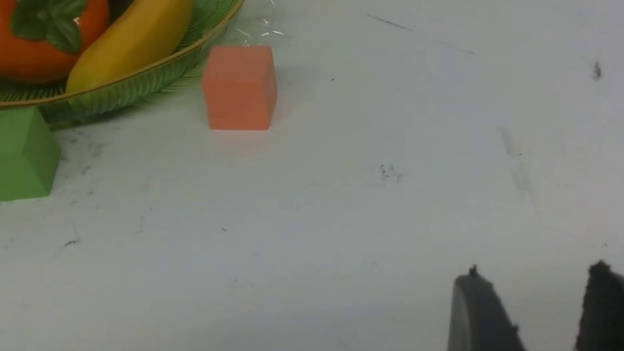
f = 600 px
Depth reading at the spot at pixel (267,181)? Tell me briefly. 320 mm from the camera.
What is the depth value of the spot at pixel (240,227)? Tell me briefly. Roughly 299 mm.
Is the spot at pixel (290,340) at less than 600 mm from the camera? Yes
